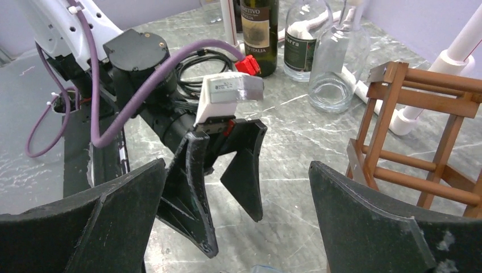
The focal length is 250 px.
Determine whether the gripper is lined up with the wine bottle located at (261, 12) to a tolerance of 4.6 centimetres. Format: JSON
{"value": false}
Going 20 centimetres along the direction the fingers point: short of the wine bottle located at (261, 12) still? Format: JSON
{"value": true}
